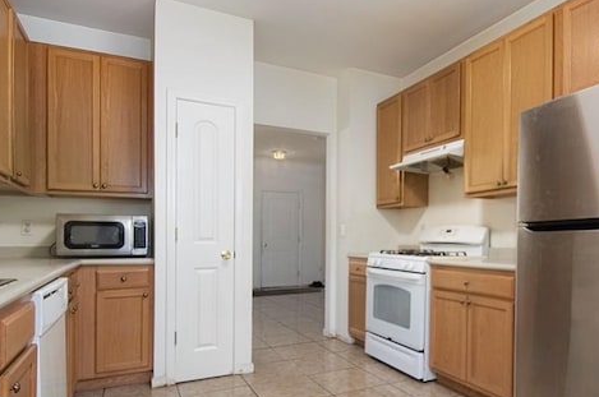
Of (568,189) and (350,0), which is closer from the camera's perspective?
(568,189)

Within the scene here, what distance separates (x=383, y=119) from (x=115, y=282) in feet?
9.12

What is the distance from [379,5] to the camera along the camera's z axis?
2.96 meters

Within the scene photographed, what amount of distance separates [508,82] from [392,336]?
2.05 meters

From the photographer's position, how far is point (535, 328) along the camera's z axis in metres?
1.84

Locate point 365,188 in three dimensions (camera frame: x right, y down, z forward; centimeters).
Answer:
(69, -10, 416)

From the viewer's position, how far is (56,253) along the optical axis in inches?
119

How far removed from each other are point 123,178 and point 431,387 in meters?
2.76

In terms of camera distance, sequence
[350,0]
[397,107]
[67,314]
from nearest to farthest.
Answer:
1. [67,314]
2. [350,0]
3. [397,107]

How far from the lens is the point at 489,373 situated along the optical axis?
238 cm

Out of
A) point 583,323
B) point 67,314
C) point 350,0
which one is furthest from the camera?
point 350,0

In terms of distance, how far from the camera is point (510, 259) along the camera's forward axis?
2841 mm

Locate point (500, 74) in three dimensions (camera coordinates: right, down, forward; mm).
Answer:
(1369, -843, 2719)

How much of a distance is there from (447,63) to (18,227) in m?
3.82

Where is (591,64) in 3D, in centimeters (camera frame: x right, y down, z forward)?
(157, -72, 211)

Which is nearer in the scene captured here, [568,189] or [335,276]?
[568,189]

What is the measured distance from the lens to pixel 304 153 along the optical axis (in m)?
7.32

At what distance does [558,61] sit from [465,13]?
96 centimetres

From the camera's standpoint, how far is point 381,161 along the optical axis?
13.5 ft

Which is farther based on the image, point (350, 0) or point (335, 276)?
point (335, 276)

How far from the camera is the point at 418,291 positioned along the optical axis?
2.96m

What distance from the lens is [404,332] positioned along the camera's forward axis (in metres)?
3.07

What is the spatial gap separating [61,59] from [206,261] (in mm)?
1830
